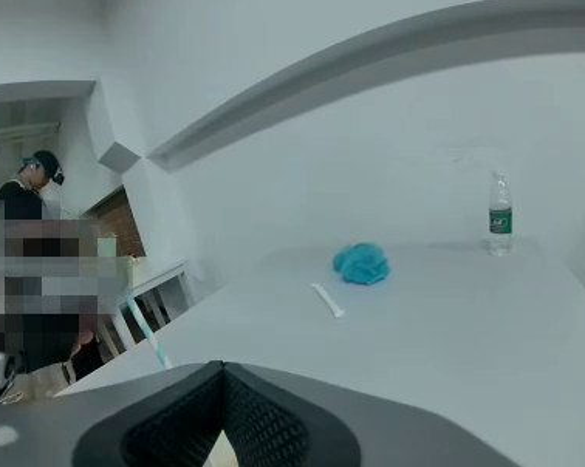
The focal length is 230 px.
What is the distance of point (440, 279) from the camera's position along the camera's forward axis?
22.09 inches

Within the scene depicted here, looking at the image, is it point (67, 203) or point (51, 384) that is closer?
point (51, 384)

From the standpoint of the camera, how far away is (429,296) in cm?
50.3

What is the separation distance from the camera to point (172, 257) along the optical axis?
142.4 cm

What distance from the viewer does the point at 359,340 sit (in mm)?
413

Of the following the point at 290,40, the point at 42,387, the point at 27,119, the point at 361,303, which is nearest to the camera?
the point at 361,303

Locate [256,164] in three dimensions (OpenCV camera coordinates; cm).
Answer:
(-17.0, -34.4, 114.1)

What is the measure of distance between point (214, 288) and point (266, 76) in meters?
1.316

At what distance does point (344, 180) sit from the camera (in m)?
0.983

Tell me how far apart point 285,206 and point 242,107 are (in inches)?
21.10

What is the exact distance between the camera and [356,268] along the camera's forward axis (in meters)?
0.631

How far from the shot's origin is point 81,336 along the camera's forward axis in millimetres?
120

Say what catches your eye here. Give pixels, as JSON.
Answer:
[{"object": "straw", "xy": [155, 347]}]

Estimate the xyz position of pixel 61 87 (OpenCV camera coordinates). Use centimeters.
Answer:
(-141.8, -103.4, 92.5)

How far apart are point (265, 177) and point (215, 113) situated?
402 millimetres

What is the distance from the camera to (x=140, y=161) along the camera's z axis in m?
1.301

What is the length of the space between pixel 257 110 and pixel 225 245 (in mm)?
779

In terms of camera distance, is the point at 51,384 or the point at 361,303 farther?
the point at 51,384
